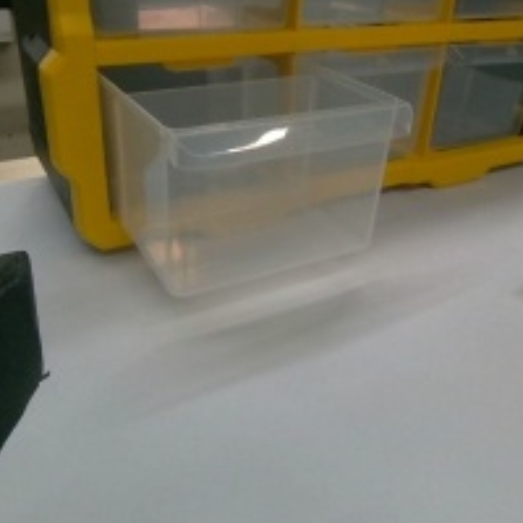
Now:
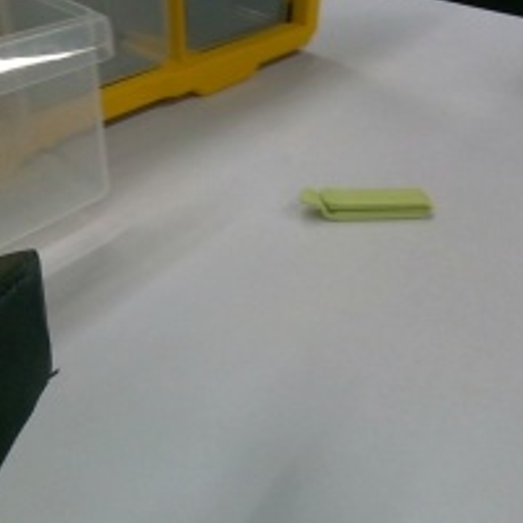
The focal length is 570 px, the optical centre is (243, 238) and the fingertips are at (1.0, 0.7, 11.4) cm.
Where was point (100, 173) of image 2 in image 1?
[366, 230]
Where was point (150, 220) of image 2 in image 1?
[393, 278]
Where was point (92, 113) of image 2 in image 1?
[372, 179]
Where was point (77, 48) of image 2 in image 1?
[380, 125]
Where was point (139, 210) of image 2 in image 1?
[383, 269]
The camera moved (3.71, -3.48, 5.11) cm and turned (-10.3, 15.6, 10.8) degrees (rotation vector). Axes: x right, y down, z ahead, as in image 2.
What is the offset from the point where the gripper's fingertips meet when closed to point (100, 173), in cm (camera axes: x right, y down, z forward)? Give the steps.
Same point in image 1: (366, 230)
Lens distortion: small
With the camera's turn undone = (366, 230) rotated by (10.3, -15.6, -10.8) degrees = (197, 119)
Disparity in x = 197 - 100 = 97 px
Pixels from centre = 197 - 243 = -46 px
Depth = (focal length * move right - pixels from centre * move ahead) / disparity = (570 * 3.71 - (-46) * 5.11) / 97 = (2114.7 - (-235.06)) / 97 = 2349.76 / 97 = 24.2 cm
Right of the camera = (x - centre x) * depth / focal length = (100 - 243) * 24.2 / 570 = -6.1 cm
Down from the camera = (y - centre y) * depth / focal length = (173 - 238) * 24.2 / 570 = -2.8 cm
From the fingertips = (right, down, depth) - fingertips = (-6.1, -2.8, 24.2) - (1.0, 0.7, 11.4) = (-7.1, -3.5, 12.8) cm
Between the fingers? no
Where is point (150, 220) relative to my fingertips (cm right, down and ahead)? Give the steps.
Same point in image 1: (393, 278)
Lens distortion: small
With the camera's turn undone = (393, 278) rotated by (10.3, -15.6, -10.8) degrees = (231, 162)
Disparity in x = 231 - 150 = 81 px
Pixels from centre = 231 - 243 = -12 px
Depth = (focal length * move right - pixels from centre * move ahead) / disparity = (570 * 3.71 - (-12) * 5.11) / 81 = (2114.7 - (-61.32)) / 81 = 2176.02 / 81 = 26.9 cm
Right of the camera = (x - centre x) * depth / focal length = (150 - 243) * 26.9 / 570 = -4.4 cm
Down from the camera = (y - centre y) * depth / focal length = (220 - 238) * 26.9 / 570 = -0.8 cm
From the fingertips = (right, down, depth) - fingertips = (-4.4, -0.8, 26.9) - (1.0, 0.7, 11.4) = (-5.4, -1.5, 15.5) cm
Between the fingers? no
